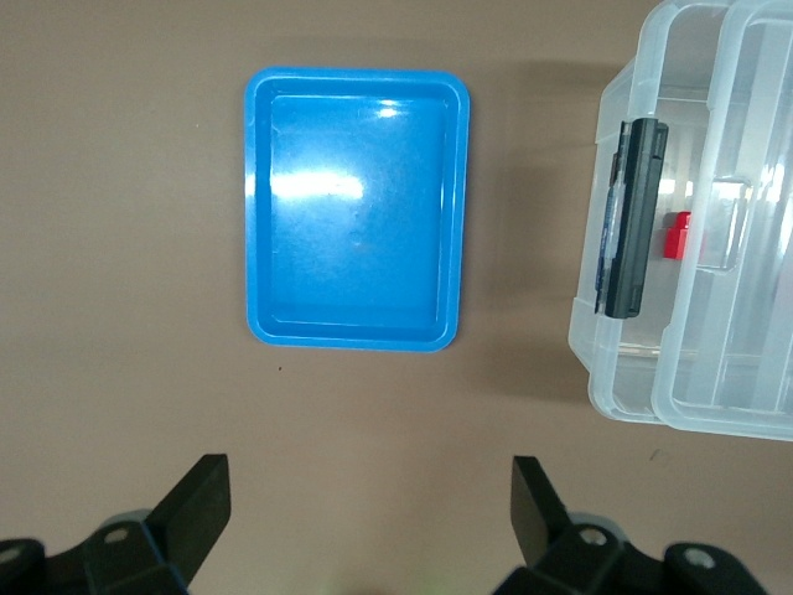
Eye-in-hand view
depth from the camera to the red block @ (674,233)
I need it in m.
Looks like 0.581 metres.
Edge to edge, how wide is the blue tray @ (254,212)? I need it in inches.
About 10.4 inches, judging by the image.
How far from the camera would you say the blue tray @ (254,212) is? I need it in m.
Estimated at 0.586 metres.
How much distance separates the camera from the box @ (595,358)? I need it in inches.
Estimated at 18.4 inches.
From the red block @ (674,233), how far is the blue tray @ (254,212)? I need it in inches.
It's about 20.2 inches.
